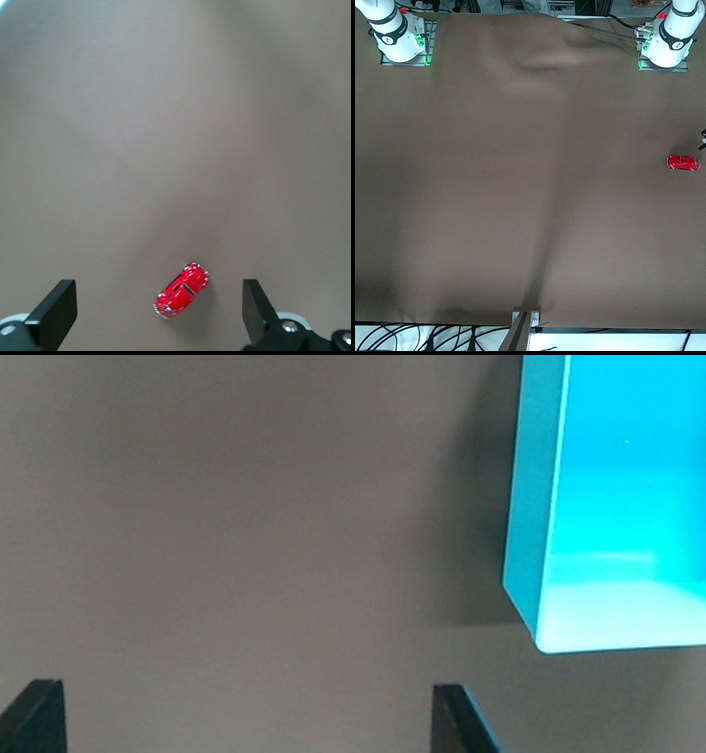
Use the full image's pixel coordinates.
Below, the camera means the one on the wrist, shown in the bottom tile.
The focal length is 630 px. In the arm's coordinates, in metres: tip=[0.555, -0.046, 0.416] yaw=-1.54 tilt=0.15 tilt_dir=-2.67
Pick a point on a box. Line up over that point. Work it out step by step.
Box: at (542, 486)
Where the gripper would land: (249, 423)
Offset right in the image ≈ 0.243 m
Offset up in the image ≈ -0.045 m
Image right, in the arm's axes = (cos(yaw), sin(yaw)) = (cos(-1.54), sin(-1.54)) = (0.031, -1.000)
Image up, in the arm's axes = (-sin(yaw), cos(yaw)) = (1.000, 0.031)
Move = offset right · image right + offset up · image up = 0.243 · (0.031, -1.000) + (-0.045) · (1.000, 0.031) = (-0.037, -0.244) m
New position = tip + move = (0.555, -0.046) + (-0.037, -0.244) = (0.518, -0.290) m
Length of the move = √((-0.037)² + (-0.244)²) = 0.247 m
Already lined up (within 0.02 m)? 0.247 ≥ 0.02, so no
